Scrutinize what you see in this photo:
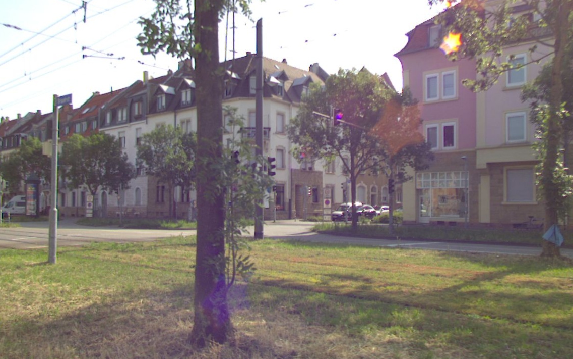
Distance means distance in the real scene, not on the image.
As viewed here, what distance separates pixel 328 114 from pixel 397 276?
20.6 m

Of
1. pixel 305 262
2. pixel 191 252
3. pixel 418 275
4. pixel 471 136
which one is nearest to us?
pixel 418 275

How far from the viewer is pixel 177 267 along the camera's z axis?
10.8 metres

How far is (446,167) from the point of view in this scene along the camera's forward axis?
117ft

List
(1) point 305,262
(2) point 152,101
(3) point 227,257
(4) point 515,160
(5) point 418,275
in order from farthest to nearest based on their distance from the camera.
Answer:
(2) point 152,101 → (4) point 515,160 → (3) point 227,257 → (1) point 305,262 → (5) point 418,275

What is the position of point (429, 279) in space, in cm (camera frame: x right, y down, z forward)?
(256, 176, 922)

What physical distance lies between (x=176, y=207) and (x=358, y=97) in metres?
29.1

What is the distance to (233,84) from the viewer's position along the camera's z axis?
4160 millimetres

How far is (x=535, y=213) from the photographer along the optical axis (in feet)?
104

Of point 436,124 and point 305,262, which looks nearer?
point 305,262

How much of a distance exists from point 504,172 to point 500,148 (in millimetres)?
1619

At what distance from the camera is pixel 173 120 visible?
2180 inches

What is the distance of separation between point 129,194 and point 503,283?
45789 millimetres

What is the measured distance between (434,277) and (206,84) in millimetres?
6754

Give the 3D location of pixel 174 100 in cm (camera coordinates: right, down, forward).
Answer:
(-1287, -876, 5698)

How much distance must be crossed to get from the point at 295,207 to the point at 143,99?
73.0 ft

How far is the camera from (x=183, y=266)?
11039 millimetres

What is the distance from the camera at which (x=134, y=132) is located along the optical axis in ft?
198

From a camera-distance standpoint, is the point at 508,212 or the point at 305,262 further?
the point at 508,212

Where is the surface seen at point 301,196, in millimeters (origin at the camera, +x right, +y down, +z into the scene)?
(1517, 1695, 52785)

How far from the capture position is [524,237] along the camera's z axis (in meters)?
26.0

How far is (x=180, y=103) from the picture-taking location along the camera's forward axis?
182 ft

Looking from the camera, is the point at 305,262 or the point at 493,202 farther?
the point at 493,202
